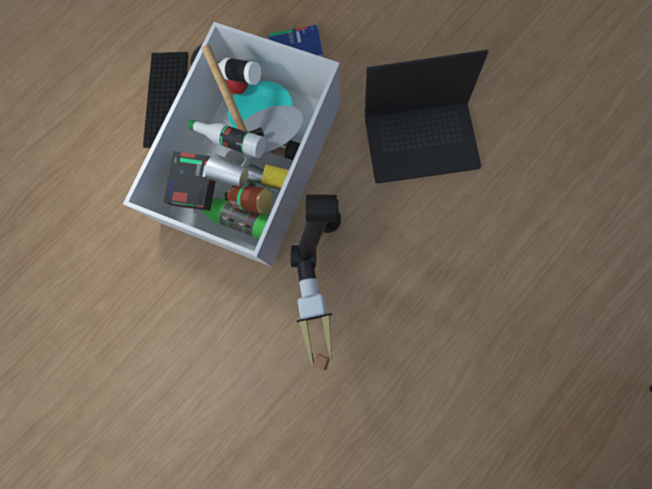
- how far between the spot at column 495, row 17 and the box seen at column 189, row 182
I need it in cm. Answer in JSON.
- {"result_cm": 119.0}
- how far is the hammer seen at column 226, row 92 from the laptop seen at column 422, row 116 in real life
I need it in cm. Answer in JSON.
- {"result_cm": 63.0}
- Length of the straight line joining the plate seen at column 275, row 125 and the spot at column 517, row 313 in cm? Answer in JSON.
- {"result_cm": 93.9}
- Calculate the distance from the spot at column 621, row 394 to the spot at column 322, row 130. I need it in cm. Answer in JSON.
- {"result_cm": 117.3}
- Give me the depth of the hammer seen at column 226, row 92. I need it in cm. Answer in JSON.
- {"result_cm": 108.8}
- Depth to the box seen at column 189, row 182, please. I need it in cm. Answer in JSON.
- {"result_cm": 109.6}
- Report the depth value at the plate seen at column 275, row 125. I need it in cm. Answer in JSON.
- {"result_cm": 119.8}
